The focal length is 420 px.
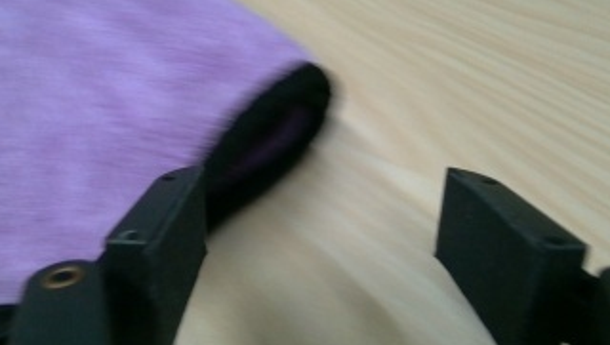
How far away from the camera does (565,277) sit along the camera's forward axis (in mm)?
70

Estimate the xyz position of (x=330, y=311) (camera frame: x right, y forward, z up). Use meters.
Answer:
(0.008, 0.126, -0.042)

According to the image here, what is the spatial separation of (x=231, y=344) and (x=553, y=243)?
88mm

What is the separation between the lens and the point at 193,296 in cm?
12.6

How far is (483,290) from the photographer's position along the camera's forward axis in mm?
85

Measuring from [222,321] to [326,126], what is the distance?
0.08 metres

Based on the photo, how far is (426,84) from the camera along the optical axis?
0.588 ft

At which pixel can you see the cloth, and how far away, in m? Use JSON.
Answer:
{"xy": [58, 96], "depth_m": 0.155}

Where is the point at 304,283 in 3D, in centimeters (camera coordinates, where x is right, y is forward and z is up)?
(-0.1, 13.0, -3.5)

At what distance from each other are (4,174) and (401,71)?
160mm

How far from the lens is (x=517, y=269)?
75 millimetres

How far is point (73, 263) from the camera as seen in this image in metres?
0.07

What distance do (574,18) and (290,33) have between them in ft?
0.46

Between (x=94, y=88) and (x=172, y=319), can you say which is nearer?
(x=172, y=319)

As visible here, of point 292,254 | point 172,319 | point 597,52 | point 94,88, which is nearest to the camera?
point 172,319

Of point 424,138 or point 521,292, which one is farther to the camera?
point 424,138

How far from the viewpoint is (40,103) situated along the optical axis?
0.503 feet

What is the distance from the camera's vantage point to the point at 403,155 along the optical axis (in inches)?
6.24
